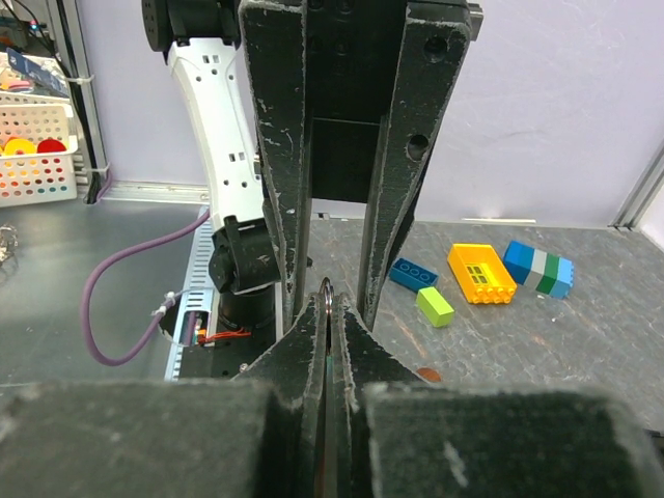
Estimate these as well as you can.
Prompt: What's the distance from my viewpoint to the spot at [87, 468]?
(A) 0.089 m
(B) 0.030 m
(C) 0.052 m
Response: B

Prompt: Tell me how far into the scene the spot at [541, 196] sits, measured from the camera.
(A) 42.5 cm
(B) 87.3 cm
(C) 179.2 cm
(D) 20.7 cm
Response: B

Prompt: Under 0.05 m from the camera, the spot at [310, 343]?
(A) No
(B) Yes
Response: A

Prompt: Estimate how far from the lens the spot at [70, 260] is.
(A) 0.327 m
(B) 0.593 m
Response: B

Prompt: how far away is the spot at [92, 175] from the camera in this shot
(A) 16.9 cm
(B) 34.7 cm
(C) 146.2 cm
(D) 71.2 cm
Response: D

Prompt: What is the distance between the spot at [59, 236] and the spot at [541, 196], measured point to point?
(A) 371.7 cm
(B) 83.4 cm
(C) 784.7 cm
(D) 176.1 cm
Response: B

